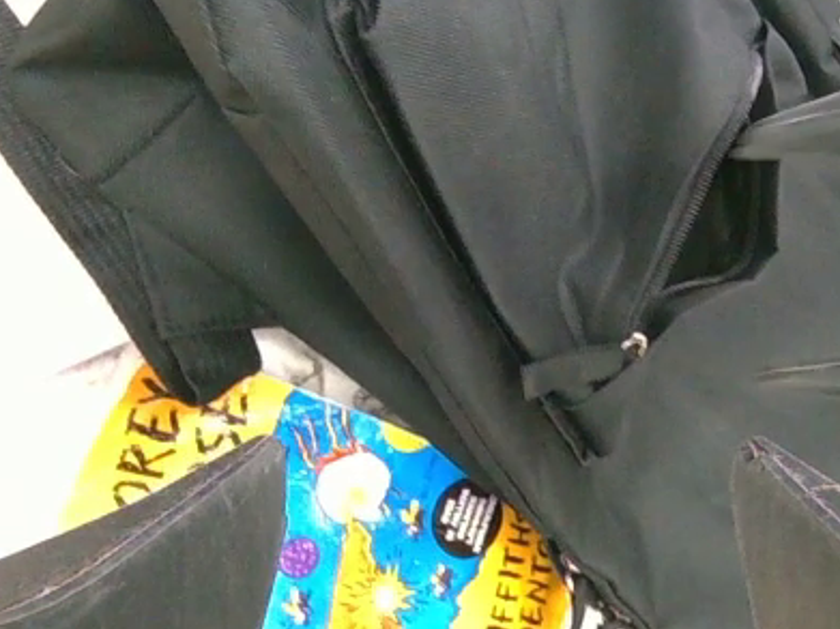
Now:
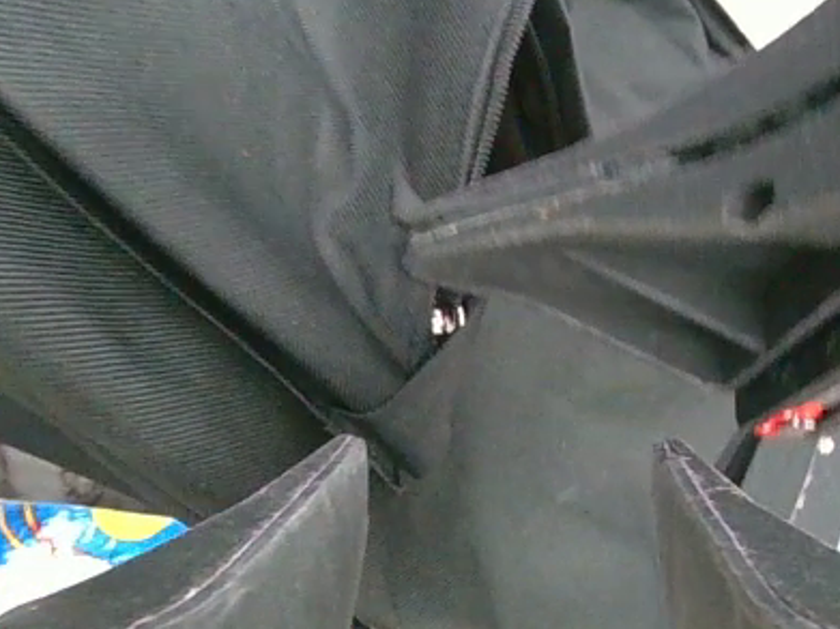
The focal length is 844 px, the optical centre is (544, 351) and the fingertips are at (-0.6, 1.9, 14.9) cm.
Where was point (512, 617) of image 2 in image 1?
[662, 580]
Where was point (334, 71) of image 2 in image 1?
[592, 166]
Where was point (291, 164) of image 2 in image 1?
[555, 227]
